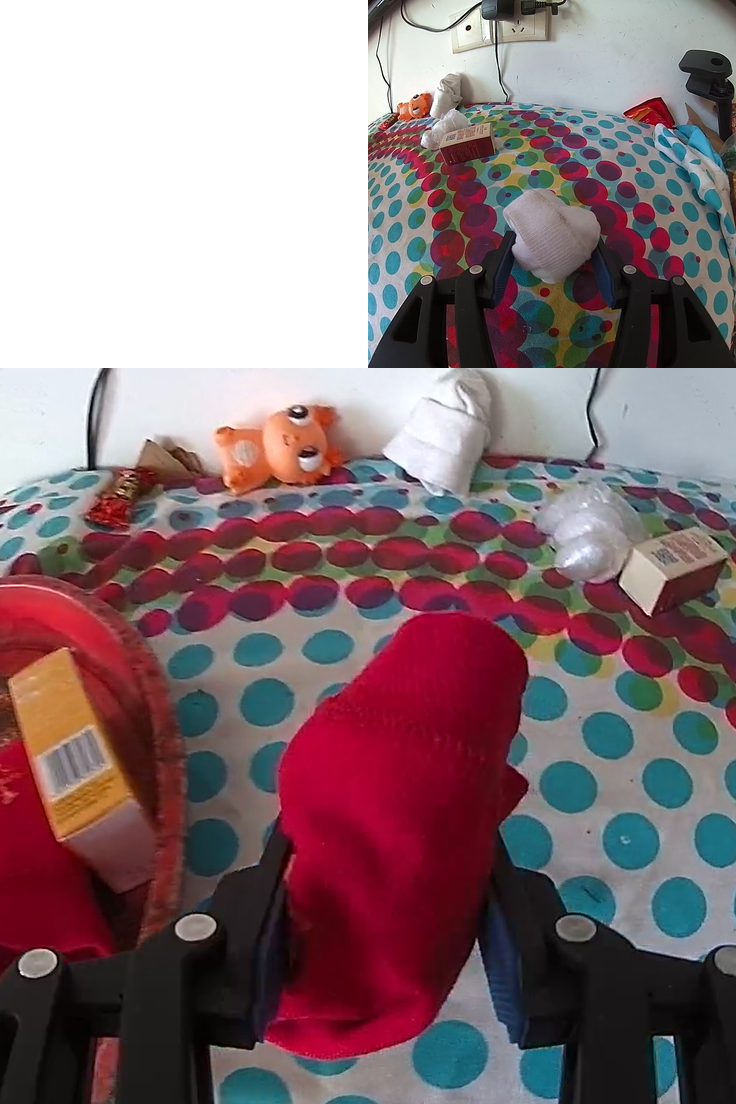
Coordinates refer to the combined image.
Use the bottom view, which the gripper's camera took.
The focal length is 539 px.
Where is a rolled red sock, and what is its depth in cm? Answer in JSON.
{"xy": [402, 804], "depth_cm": 8.9}
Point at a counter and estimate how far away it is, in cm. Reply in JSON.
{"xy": [656, 778], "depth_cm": 20.7}
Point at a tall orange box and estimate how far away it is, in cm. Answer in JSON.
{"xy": [78, 761], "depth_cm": 16.0}
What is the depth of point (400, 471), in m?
0.36
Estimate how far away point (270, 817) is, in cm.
20.4
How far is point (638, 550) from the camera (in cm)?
25.7
